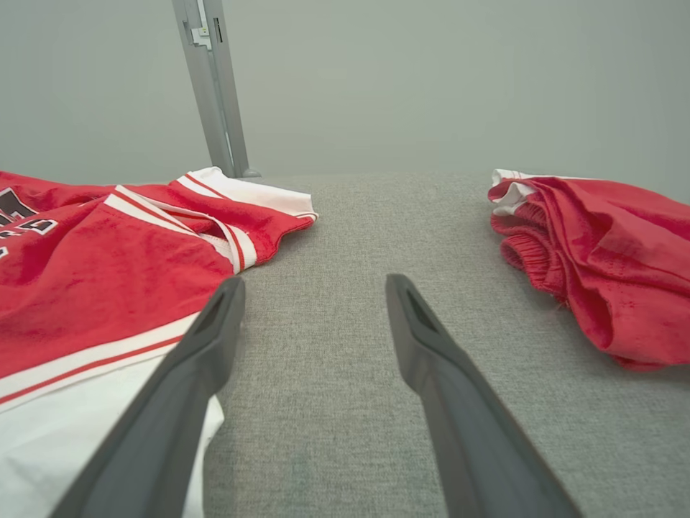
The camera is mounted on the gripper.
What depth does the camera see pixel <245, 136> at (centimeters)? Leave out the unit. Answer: 62.8
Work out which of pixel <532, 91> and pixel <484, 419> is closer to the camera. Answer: pixel <484, 419>
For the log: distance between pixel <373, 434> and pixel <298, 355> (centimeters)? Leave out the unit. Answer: 5.5
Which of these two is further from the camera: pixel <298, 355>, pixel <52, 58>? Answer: pixel <52, 58>
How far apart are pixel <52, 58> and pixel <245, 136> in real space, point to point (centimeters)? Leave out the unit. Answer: 33.6
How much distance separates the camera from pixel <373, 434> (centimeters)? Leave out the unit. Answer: 16.3
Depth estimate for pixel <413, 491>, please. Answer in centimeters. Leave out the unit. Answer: 14.7
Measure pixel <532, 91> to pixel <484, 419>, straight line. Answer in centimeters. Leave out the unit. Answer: 68.9
